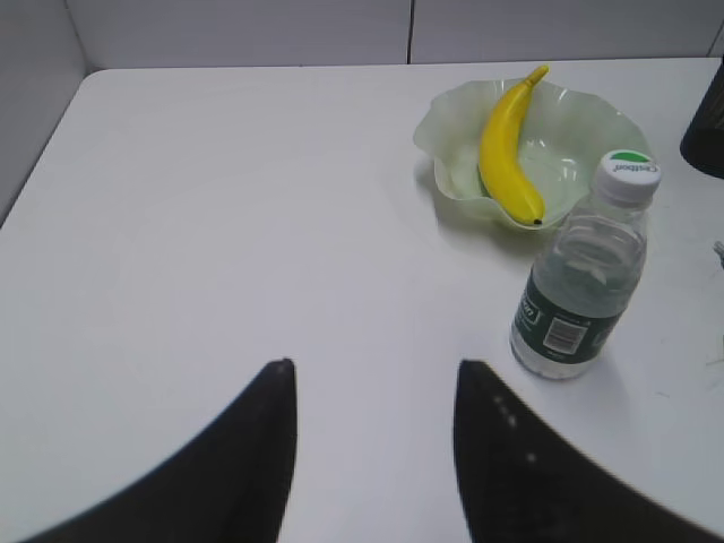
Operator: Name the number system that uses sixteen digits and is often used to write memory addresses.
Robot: Hexadecimal
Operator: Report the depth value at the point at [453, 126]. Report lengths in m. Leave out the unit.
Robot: 0.560
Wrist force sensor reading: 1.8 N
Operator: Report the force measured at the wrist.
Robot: 1.8 N
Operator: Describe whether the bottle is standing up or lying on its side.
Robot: The bottle is standing upright.
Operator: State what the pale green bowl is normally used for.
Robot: It is normally used for holding or serving food.
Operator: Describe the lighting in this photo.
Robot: Bright and fairly even
